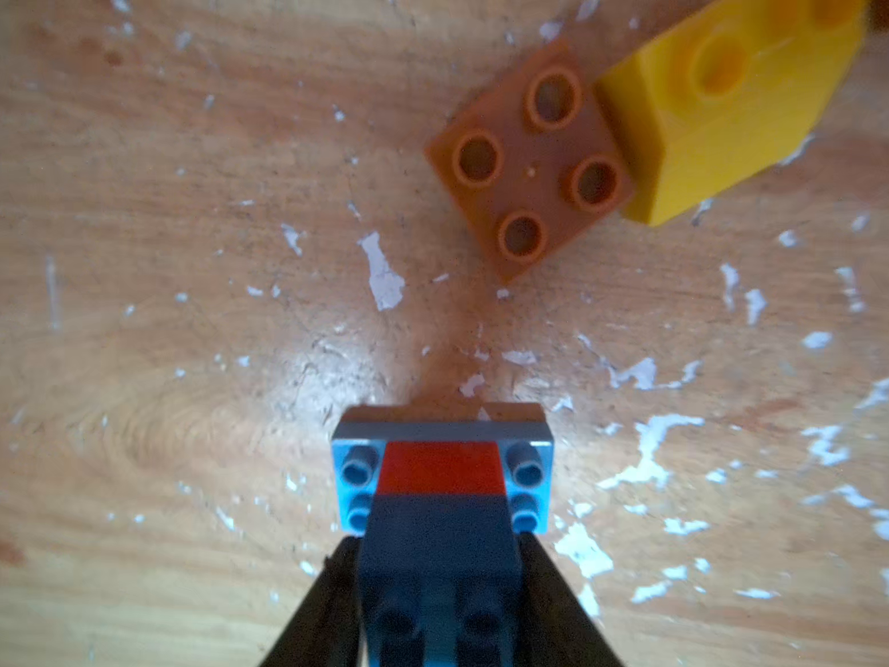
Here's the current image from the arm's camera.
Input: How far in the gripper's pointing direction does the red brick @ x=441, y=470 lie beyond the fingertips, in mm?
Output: 11
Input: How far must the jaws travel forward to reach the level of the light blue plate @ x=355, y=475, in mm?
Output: 18
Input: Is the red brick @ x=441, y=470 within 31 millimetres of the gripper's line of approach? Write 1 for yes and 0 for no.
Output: 1
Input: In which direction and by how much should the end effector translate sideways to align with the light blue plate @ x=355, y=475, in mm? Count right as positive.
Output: -24
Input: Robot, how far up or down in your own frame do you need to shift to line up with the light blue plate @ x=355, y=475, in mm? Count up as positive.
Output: 6
